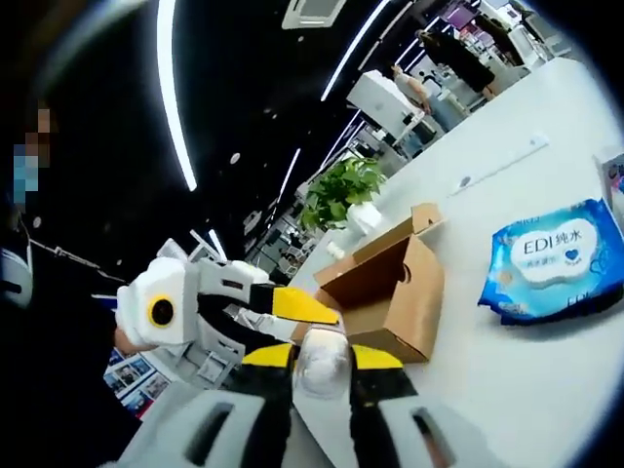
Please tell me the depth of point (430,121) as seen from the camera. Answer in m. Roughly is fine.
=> 2.43
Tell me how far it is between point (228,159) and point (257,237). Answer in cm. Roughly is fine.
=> 318
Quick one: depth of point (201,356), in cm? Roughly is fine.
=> 227
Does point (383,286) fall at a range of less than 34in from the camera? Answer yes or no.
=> yes
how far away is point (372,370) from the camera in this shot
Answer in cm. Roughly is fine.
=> 8
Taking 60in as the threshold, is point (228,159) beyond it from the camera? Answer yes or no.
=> yes
